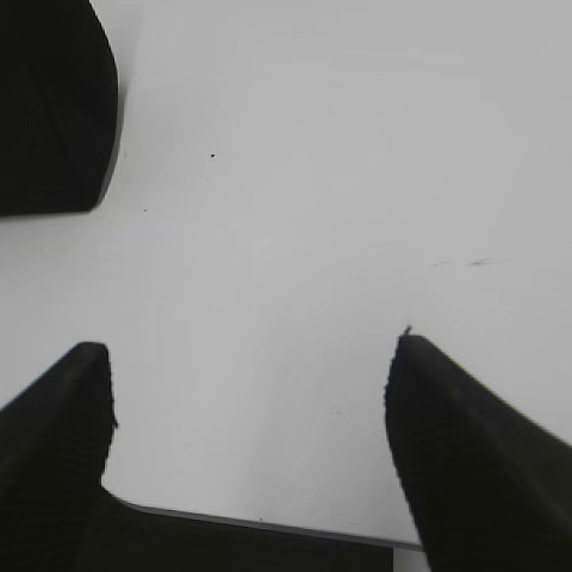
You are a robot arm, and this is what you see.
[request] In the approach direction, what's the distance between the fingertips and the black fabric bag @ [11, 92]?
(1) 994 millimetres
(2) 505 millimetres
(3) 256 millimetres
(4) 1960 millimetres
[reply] 3
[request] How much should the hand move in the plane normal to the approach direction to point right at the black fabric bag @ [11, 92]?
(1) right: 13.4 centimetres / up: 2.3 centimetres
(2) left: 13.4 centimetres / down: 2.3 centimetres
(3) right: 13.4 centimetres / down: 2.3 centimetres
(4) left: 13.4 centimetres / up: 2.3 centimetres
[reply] 4
